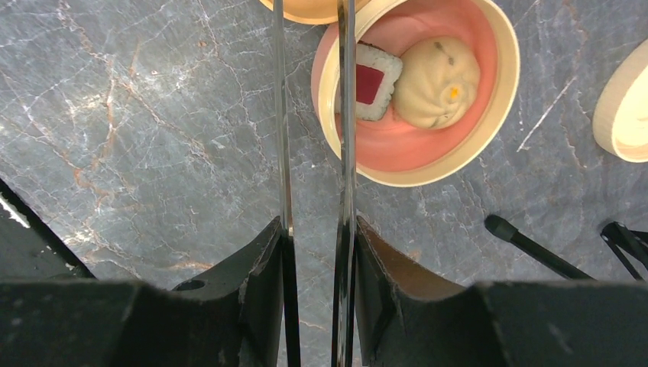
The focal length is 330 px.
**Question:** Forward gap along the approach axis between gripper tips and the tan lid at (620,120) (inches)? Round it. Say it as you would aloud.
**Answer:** five inches

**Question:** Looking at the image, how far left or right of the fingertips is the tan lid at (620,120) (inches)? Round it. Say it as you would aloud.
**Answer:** ten inches right

